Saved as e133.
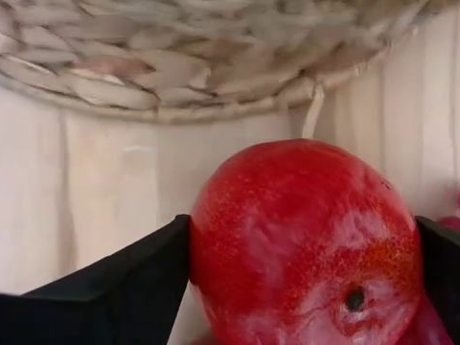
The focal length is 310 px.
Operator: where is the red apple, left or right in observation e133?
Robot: right
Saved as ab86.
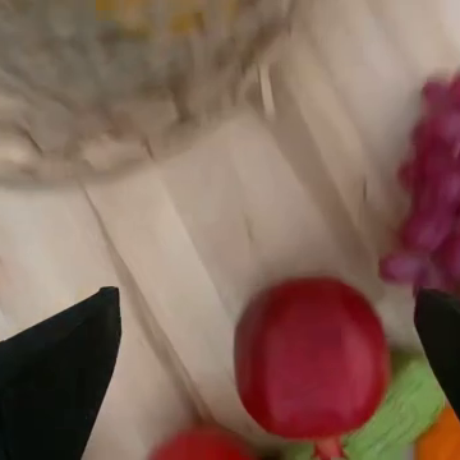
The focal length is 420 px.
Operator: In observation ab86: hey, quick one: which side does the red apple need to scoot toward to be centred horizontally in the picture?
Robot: left
